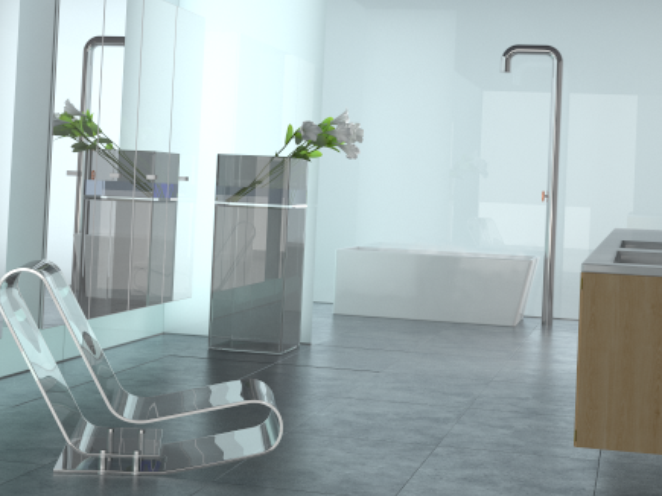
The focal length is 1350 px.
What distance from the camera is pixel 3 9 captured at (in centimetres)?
725

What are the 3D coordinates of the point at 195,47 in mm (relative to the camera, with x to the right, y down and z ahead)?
(-1053, -1555, 10394)

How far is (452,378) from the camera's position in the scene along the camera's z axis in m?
9.42

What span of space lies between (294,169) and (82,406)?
3.28 metres

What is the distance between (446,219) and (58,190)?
7074mm

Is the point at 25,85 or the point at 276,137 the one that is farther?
the point at 276,137

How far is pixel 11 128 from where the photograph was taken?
24.4ft

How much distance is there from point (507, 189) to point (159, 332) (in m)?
4.81

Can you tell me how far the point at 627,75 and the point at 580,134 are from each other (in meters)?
0.79

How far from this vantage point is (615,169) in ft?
46.4

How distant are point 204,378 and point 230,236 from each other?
168 centimetres

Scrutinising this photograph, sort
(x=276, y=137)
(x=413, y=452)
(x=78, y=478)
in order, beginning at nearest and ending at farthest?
(x=78, y=478)
(x=413, y=452)
(x=276, y=137)

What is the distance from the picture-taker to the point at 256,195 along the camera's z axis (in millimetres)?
10219

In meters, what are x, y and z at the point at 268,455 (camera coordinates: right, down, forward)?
(-0.30, 0.98, 6.46)

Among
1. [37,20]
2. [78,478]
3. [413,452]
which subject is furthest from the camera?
[37,20]

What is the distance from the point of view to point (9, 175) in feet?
24.5

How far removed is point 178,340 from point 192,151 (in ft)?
5.05

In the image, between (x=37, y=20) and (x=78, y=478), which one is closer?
(x=78, y=478)

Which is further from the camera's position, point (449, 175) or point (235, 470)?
point (449, 175)

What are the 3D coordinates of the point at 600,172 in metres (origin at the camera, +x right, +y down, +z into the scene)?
(2.83, -0.79, 14.18)

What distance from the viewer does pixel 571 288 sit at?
46.9 feet

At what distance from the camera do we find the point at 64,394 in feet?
20.6

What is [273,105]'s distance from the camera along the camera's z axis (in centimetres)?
1098
